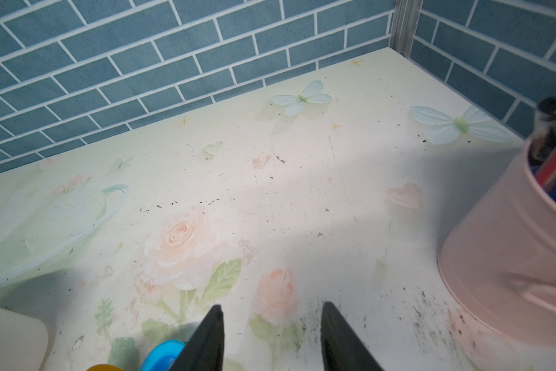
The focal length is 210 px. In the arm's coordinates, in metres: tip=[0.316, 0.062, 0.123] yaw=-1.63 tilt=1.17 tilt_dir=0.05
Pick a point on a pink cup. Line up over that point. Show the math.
Pink cup: at (497, 257)
Going straight down, the gripper lands at: (300, 343)
Gap right in the image ≈ 0.135 m
Gap up in the image ≈ 0.033 m
Image right, in the arm's axes = (cos(yaw), sin(yaw)) = (cos(-1.63), sin(-1.63)) = (-0.059, -0.998)
Image up, in the arm's axes = (-sin(yaw), cos(yaw)) = (0.998, -0.059)
Move = gap right × image right + gap up × image up = 0.135 × (-0.059, -0.998) + 0.033 × (0.998, -0.059) = (0.025, -0.137) m
Goal = tip + move = (0.316, 0.062) + (0.025, -0.137) = (0.341, -0.075) m
Distance to move = √(0.025² + (-0.137)²) = 0.139 m
Lined up already (within 0.02 m)? 0.139 ≥ 0.02, so no
